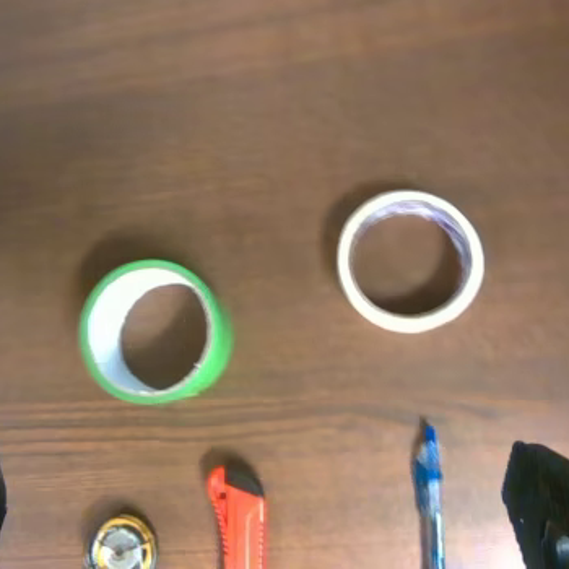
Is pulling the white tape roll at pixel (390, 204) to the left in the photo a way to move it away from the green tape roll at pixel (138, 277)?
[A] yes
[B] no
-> [B]
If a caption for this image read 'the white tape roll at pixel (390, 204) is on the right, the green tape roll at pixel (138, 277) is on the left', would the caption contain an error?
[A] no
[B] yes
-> [A]
